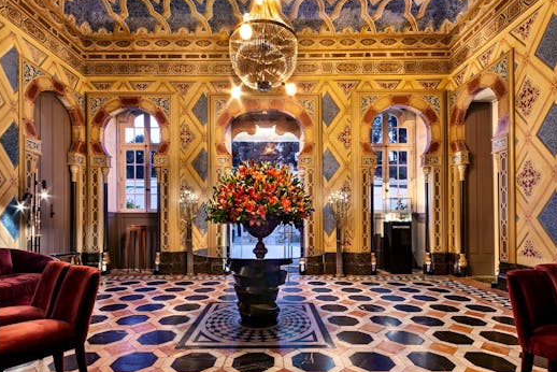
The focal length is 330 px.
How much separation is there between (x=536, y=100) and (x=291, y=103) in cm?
424

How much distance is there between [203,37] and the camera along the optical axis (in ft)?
24.0

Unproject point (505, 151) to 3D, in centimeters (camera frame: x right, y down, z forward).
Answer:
(375, -58, 577)

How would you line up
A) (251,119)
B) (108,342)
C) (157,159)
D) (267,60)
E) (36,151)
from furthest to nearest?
1. (251,119)
2. (157,159)
3. (36,151)
4. (267,60)
5. (108,342)

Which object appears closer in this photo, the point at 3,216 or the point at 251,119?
the point at 3,216

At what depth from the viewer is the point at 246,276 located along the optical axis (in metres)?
4.04

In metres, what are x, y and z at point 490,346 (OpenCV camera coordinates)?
(2.19, 1.67, 3.59)

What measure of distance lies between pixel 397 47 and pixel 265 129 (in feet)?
14.6

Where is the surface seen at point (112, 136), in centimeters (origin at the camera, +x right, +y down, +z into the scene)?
(-423, -127, 814)

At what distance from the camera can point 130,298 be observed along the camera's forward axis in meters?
5.19

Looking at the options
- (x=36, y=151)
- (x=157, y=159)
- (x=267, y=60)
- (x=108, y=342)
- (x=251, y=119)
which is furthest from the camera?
(x=251, y=119)

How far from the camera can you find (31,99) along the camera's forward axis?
5501mm

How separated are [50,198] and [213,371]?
536 centimetres

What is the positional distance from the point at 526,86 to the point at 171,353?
6.16 meters

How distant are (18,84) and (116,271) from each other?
4.34 meters

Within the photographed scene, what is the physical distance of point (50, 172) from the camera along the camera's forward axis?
626cm

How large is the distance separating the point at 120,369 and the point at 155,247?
5356 millimetres

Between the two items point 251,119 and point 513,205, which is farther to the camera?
point 251,119

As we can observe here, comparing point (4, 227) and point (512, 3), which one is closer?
point (4, 227)

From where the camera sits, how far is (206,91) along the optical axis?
7427 millimetres

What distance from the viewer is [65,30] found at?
6.43 meters

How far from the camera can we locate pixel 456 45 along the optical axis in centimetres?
738

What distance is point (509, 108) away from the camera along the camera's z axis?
5.66 m
